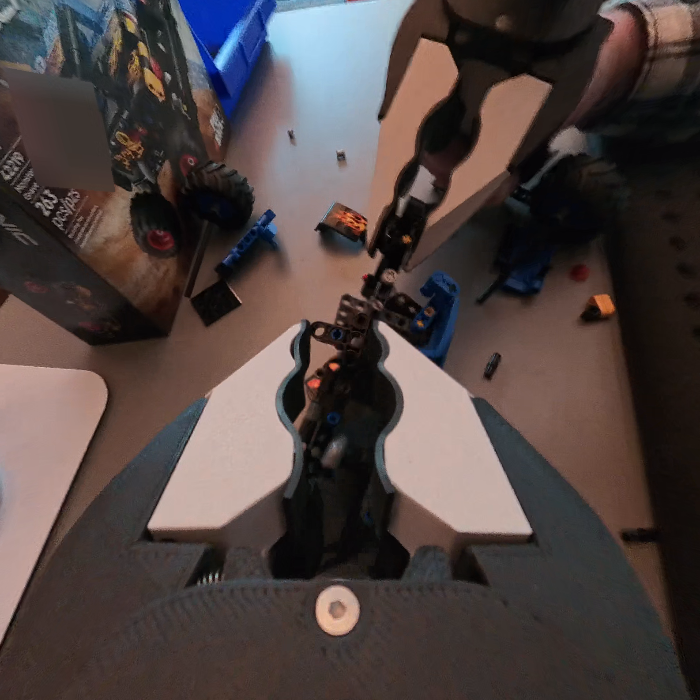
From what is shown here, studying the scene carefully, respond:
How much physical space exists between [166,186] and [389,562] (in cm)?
30.1

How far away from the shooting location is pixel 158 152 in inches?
10.54

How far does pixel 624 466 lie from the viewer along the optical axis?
0.190 m

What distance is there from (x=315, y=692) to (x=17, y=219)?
23.5 centimetres

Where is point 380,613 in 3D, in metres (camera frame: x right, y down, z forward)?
(0.004, 0.036, 0.048)

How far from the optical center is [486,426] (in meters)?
0.085

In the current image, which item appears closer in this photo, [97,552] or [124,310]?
[97,552]

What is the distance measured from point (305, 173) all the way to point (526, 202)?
0.645 ft

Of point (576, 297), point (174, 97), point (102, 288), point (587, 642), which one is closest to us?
point (587, 642)

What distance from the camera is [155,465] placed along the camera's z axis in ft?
0.239

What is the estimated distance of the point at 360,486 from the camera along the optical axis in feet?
0.482

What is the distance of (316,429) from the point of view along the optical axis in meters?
0.158

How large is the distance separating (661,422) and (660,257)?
10.4 centimetres

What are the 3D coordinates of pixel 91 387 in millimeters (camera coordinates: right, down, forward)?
(-195, 29, 259)

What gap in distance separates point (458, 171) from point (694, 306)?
0.158 meters

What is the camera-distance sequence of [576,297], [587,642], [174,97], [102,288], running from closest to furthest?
[587,642] → [102,288] → [576,297] → [174,97]

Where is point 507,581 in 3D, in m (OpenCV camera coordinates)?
(0.025, 0.037, 0.055)

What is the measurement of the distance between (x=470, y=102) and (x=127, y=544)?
0.235 meters

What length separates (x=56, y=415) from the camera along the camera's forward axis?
251mm

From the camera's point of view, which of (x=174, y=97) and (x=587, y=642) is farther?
(x=174, y=97)

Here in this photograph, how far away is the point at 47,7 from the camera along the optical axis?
18.7cm

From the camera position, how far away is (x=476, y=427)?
85mm
